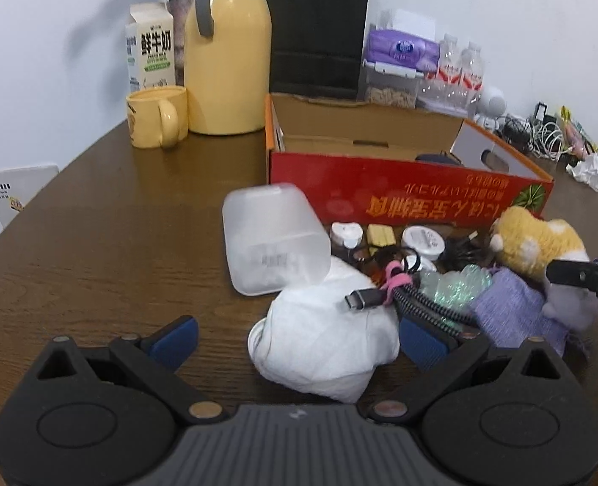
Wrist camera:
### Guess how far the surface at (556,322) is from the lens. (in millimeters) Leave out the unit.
187

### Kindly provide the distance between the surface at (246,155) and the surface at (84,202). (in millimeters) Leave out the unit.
215

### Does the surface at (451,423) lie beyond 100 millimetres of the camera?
No

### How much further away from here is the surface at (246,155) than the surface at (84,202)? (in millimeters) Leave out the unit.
108

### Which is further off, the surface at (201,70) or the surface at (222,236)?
surface at (201,70)

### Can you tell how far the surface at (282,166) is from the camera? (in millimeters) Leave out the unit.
242

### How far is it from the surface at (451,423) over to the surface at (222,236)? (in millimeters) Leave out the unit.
238

